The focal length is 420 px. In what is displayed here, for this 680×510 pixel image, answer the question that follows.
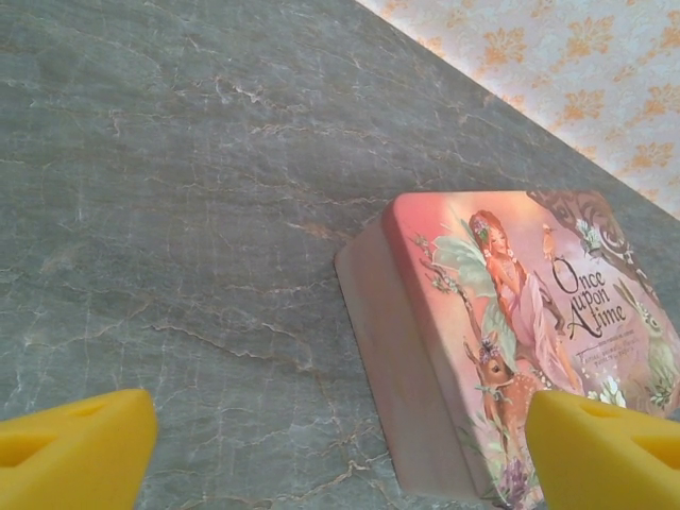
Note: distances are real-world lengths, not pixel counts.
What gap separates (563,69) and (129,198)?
0.530m

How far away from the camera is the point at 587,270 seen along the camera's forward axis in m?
0.311

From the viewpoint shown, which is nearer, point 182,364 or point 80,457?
point 80,457

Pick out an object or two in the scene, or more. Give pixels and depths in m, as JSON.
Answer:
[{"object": "pink tin", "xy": [510, 320], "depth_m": 0.249}]

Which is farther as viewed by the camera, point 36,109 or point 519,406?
point 36,109

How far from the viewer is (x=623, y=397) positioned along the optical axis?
271mm

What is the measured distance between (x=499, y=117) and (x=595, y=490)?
515mm

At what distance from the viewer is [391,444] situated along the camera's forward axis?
0.275 metres

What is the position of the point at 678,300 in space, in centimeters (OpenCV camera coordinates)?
(44.7, 5.7, 53.8)

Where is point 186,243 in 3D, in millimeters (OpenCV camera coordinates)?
(-95, -8, 266)

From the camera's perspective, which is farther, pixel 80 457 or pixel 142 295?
pixel 142 295

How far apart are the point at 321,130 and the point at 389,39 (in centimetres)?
18.6

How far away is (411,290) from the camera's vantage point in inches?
9.36

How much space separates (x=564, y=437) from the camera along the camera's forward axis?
8.0cm

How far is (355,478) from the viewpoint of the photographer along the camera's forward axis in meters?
0.256

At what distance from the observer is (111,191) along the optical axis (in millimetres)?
257

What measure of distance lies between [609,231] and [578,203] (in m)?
0.037

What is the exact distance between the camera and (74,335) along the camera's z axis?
0.219m
